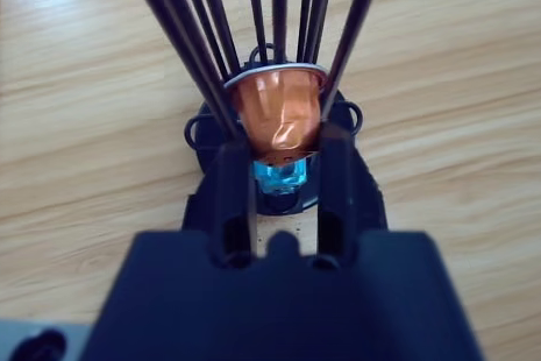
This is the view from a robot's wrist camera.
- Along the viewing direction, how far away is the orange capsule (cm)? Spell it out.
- ten centimetres
